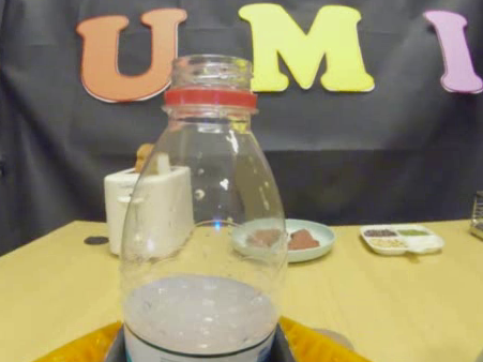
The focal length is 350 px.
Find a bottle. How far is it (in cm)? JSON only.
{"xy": [207, 242], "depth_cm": 10.0}
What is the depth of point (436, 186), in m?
0.790
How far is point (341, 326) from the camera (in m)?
0.337
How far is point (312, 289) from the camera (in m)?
0.451
